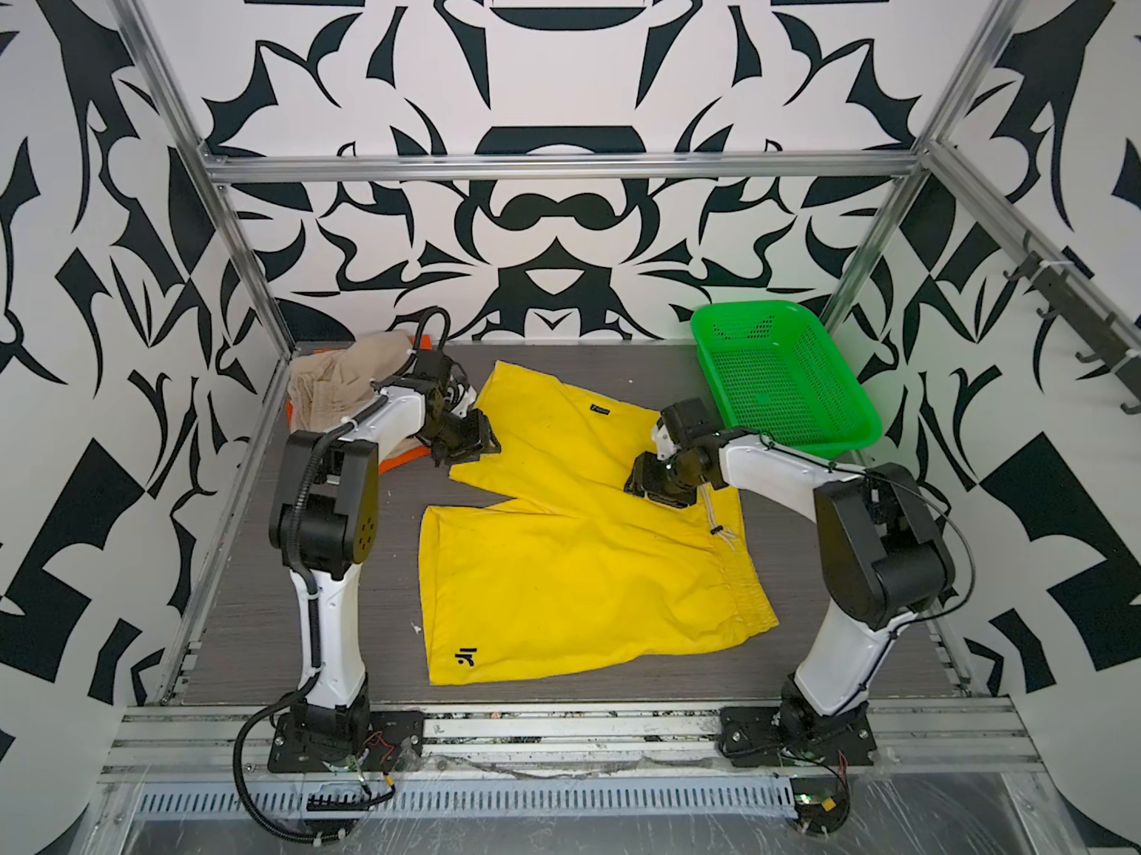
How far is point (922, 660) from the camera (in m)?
0.838
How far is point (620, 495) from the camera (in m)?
0.989
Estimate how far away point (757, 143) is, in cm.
95.5
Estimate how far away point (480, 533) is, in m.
0.940
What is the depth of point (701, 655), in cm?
81.6
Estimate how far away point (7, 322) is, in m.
0.607
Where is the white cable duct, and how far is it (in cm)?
(698, 793), 71.8 cm
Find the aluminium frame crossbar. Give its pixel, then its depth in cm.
(443, 166), 96.4 cm
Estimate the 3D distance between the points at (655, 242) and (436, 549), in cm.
71.0
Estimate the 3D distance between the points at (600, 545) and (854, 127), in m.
0.808
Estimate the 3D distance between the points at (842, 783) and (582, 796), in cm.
33.3
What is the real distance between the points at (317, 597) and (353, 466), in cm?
14.8
